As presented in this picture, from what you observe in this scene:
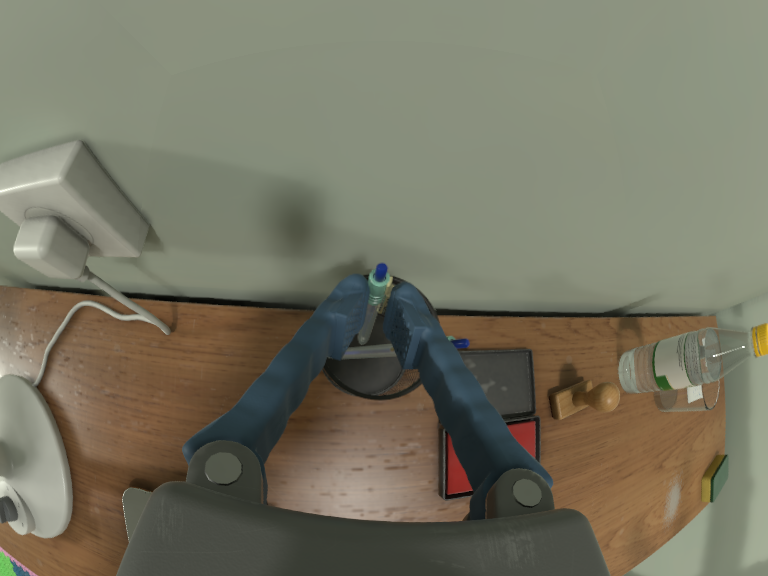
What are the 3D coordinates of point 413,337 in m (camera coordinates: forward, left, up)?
(0.139, -0.013, -0.022)

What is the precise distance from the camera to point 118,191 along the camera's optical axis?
119mm

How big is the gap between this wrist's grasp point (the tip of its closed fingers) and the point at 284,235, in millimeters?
71

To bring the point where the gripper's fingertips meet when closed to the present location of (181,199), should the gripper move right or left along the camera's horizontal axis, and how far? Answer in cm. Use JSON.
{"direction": "left", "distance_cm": 10.4}

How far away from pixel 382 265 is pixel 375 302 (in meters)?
0.034

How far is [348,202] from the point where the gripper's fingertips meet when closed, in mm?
58

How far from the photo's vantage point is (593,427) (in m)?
0.300

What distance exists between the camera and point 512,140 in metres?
0.109

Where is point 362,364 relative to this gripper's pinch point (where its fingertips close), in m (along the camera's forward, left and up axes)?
(0.104, 0.016, -0.061)

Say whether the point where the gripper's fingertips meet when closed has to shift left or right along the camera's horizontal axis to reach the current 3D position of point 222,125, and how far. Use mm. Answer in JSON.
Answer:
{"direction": "left", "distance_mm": 57}

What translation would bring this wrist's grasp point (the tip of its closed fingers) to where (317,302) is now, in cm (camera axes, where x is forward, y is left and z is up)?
(14.9, 6.6, -0.6)

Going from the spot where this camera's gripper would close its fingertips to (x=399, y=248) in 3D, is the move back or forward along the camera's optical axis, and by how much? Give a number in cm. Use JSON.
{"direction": "forward", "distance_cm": 2.9}

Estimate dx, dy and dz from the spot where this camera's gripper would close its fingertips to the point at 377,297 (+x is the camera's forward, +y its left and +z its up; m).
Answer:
(-0.006, -0.001, 0.004)

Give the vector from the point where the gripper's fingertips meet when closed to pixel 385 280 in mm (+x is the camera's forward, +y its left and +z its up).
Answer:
(-19, -5, 12)

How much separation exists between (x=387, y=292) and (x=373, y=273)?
0.51 inches

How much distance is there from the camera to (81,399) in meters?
0.210

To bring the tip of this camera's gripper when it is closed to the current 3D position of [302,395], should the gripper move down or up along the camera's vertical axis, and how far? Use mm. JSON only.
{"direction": "down", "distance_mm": 31}

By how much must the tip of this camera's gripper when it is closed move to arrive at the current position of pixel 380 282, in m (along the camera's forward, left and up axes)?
(-0.019, -0.002, 0.011)

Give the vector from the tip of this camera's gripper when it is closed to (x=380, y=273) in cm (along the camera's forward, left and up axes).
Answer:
(-2.8, -0.2, 1.6)
